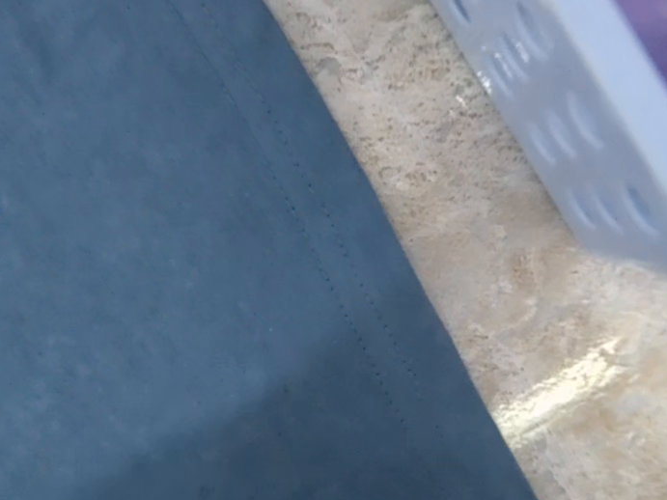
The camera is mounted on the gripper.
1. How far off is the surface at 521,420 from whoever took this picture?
About 14.8 cm from the camera.
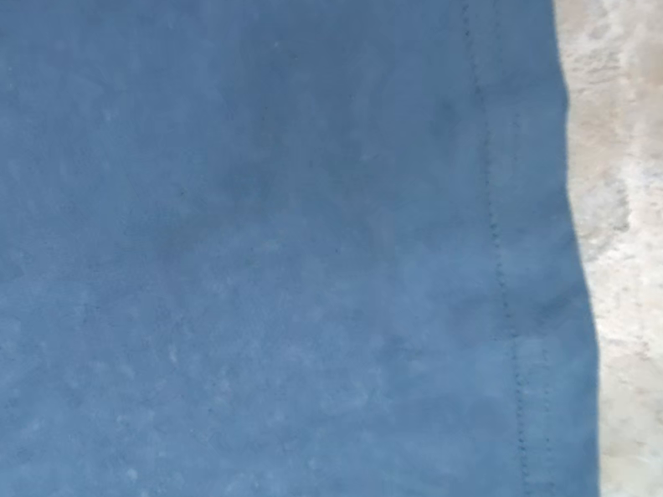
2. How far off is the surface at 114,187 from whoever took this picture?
About 13.1 cm from the camera.
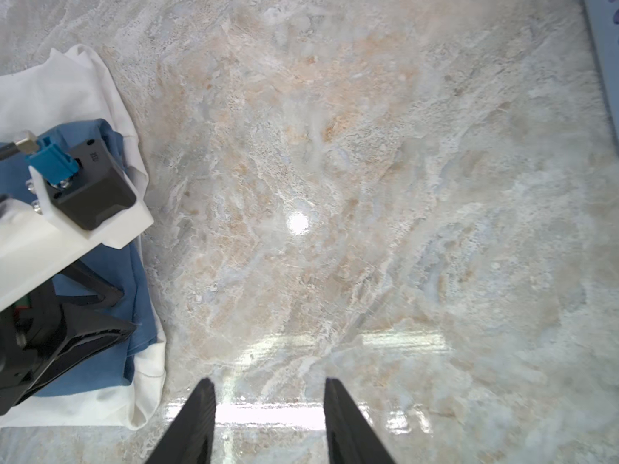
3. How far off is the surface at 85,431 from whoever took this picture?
About 24.8 cm from the camera.
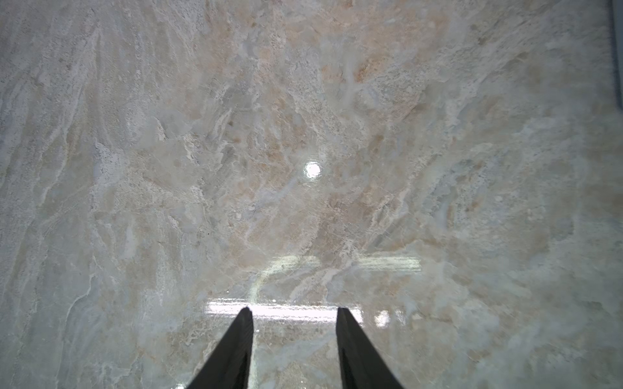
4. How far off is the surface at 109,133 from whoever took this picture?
About 24.7 cm from the camera.
